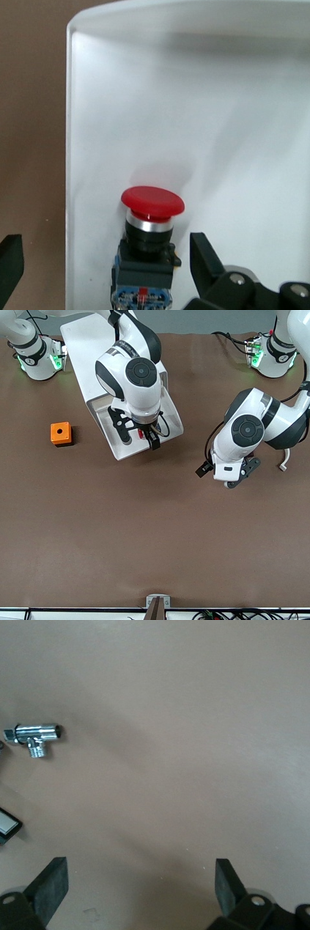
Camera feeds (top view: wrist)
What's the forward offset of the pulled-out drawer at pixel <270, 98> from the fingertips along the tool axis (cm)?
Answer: 3.6 cm.
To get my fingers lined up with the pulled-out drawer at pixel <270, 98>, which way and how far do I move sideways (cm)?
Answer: Right 11.0 cm.
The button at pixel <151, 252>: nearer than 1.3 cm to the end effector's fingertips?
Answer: No.
